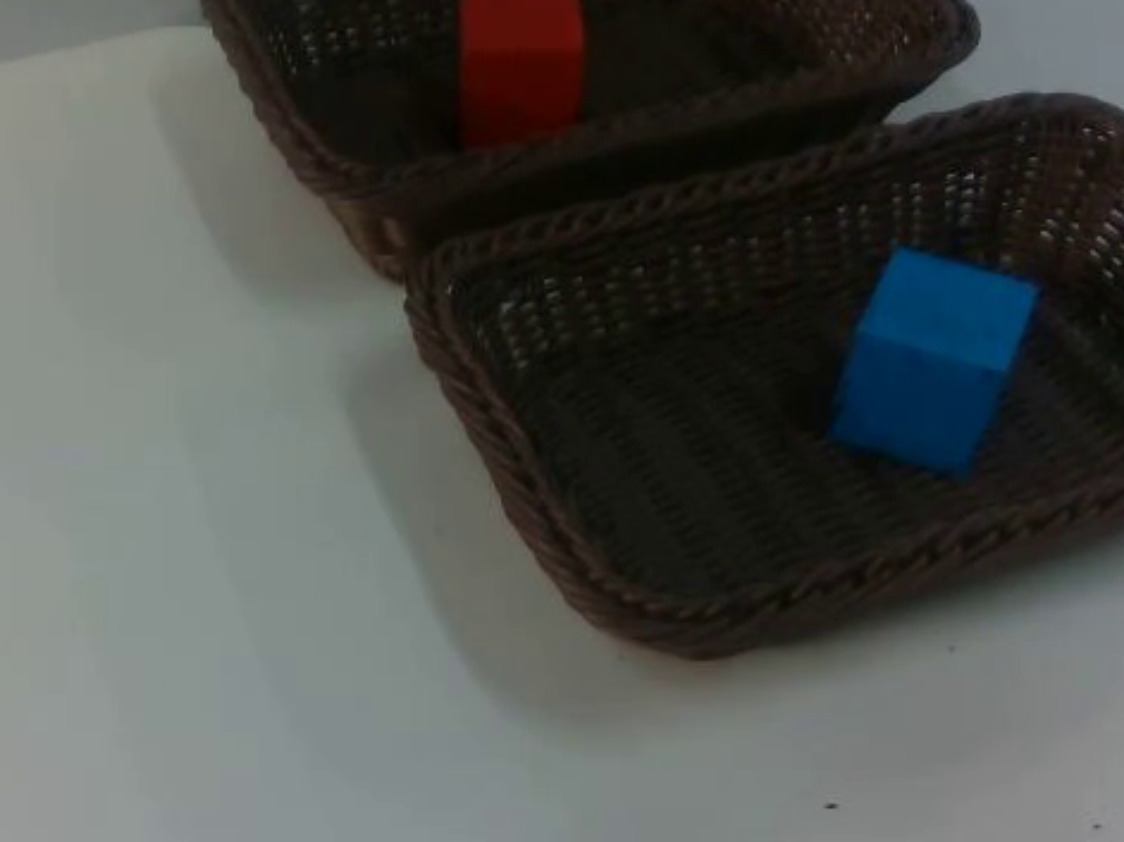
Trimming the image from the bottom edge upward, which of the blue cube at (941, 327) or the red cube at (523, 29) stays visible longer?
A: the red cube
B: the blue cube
A: the red cube
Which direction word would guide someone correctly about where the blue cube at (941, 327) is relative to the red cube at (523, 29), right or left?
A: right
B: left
A: right
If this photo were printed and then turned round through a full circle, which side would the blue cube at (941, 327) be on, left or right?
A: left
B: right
B: right
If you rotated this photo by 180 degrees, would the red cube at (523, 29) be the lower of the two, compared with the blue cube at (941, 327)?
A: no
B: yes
B: yes
